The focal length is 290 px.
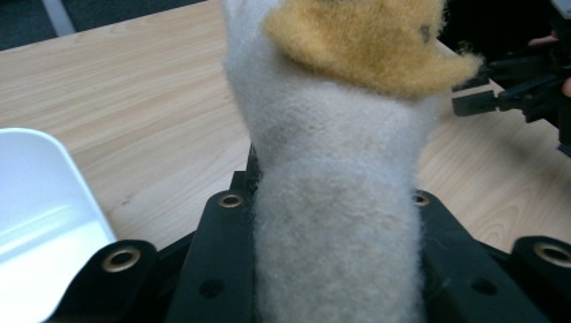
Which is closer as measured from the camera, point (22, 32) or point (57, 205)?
point (57, 205)

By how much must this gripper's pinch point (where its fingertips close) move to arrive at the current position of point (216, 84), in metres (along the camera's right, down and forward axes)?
(-0.090, -0.090, 0.249)

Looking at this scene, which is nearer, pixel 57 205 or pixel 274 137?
pixel 274 137

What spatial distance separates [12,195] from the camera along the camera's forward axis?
0.216 meters

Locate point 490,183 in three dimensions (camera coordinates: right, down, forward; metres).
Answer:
(0.247, 0.026, 0.349)

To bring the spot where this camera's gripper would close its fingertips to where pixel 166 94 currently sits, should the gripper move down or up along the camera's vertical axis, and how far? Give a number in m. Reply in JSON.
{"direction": "up", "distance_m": 0.072}

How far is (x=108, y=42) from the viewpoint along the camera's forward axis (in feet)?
1.187

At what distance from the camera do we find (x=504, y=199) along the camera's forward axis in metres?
0.339

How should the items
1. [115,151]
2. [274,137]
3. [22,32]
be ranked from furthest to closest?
[22,32] > [115,151] > [274,137]

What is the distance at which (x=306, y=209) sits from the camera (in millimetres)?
63

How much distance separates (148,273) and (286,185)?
0.035 meters

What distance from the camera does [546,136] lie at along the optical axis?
0.417 metres

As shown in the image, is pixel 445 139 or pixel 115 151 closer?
pixel 115 151

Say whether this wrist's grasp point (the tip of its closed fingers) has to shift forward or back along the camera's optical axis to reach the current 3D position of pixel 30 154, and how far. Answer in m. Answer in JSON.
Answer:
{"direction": "forward", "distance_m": 0.088}

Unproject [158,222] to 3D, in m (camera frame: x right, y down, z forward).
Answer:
(-0.112, 0.054, 0.257)

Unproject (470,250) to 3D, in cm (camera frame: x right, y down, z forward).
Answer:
(4.1, 2.0, 6.5)

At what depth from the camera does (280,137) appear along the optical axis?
0.071m

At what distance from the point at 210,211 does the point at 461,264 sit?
6.0 centimetres

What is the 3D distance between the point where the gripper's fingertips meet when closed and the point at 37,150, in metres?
0.191

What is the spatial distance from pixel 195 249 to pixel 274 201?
0.020 meters

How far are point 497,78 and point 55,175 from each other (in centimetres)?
46.1

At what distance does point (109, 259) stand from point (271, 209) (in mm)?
38

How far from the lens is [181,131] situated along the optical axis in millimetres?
312

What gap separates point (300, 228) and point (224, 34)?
407mm

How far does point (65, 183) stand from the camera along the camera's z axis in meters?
0.228

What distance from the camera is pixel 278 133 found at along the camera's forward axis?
72 mm

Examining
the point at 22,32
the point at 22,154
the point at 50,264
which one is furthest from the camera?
the point at 22,32
